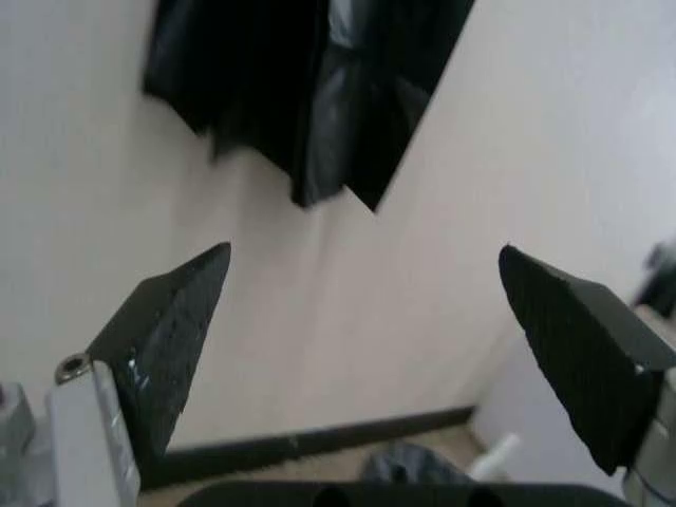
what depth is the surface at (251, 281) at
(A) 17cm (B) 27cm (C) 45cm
C
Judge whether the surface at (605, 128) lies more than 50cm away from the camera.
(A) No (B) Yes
B
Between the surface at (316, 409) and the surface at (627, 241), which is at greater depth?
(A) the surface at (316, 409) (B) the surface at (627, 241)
B
